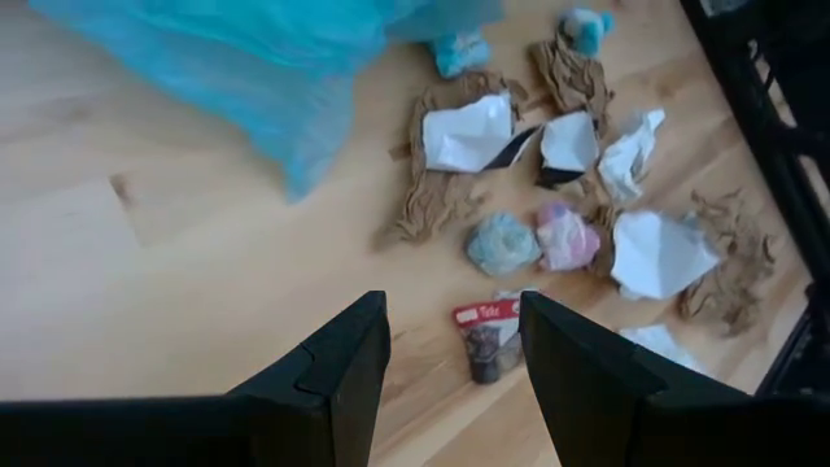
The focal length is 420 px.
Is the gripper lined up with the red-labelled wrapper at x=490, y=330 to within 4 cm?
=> No
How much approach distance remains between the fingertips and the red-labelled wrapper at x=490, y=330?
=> ~0.149 m
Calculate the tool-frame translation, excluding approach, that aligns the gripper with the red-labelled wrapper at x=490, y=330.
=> Right by 0.038 m and down by 0.100 m
